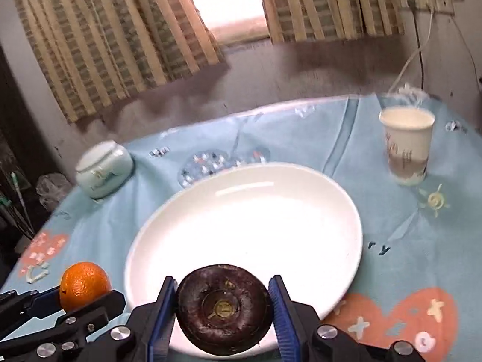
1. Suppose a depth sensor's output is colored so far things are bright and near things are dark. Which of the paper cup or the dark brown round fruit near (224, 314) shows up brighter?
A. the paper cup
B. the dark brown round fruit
A
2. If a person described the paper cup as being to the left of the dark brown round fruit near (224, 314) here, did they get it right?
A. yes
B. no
B
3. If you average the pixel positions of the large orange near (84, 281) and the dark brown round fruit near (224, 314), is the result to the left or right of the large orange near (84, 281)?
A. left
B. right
B
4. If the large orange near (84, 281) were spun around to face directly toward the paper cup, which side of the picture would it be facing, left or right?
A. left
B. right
B
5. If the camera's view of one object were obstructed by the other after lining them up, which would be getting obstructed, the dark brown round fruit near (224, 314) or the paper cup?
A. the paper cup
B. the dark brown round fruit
A
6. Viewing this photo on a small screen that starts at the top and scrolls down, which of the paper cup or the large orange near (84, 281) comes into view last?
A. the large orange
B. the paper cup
A
